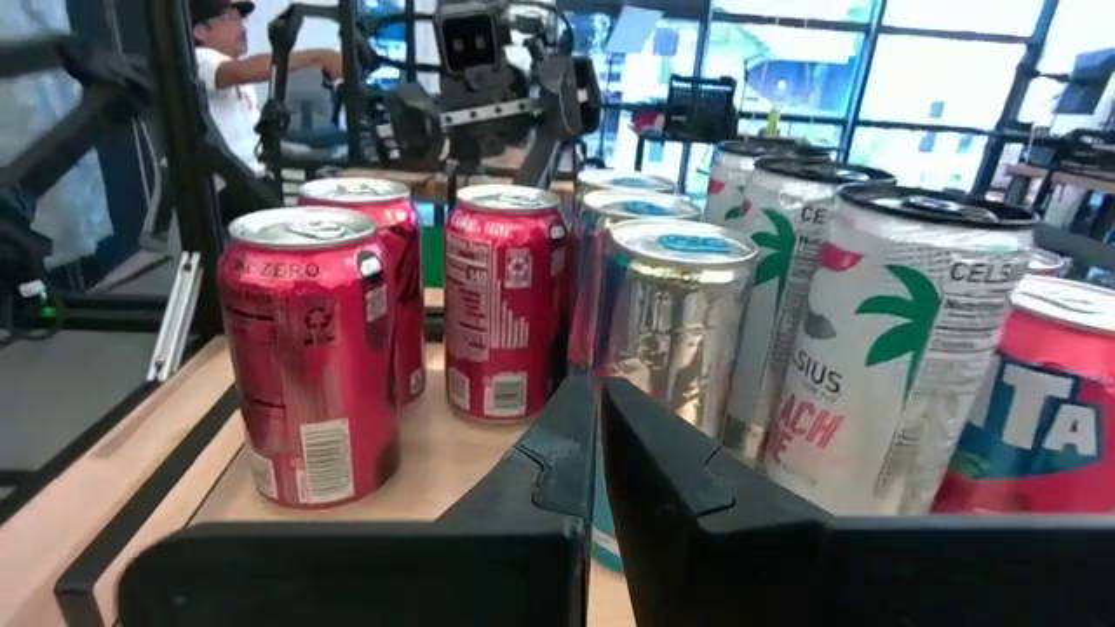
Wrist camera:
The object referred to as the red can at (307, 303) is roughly 12.7 cm long.
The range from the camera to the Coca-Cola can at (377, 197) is 27.1 cm.
